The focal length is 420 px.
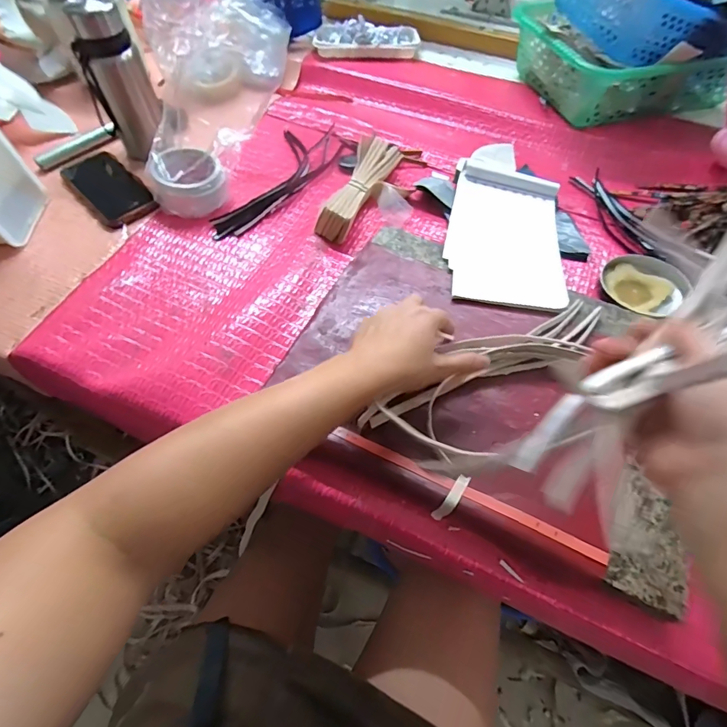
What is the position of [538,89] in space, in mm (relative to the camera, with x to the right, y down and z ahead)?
(296, -463, 714)

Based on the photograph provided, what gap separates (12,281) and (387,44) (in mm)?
714

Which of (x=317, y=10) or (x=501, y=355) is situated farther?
(x=317, y=10)

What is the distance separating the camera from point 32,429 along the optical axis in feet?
3.522

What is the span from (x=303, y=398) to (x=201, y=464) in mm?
80

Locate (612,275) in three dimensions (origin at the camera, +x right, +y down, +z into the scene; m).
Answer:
(0.318, -0.113, 0.540)

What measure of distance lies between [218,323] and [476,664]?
18.04 inches

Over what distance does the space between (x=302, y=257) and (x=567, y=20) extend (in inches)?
22.62

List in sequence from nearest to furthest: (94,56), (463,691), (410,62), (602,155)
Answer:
(463,691) → (94,56) → (602,155) → (410,62)

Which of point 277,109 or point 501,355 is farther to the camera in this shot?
point 277,109

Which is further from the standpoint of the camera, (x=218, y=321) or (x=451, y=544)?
(x=218, y=321)

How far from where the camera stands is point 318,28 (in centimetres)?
76.6

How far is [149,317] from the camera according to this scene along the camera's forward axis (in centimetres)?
50.0

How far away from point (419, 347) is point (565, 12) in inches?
26.28

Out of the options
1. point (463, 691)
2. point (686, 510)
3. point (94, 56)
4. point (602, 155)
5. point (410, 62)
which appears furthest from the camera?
point (410, 62)

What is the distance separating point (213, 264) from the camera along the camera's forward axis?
54.8 centimetres

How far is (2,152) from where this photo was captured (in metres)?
0.518

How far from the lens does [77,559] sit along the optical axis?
8.42 inches

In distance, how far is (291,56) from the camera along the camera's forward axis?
761mm

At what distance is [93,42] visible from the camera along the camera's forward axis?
0.510 metres

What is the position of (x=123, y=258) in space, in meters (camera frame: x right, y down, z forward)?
(-0.313, -0.137, 0.551)

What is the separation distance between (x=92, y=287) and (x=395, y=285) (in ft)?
1.227

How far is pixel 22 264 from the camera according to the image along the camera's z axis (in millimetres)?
540
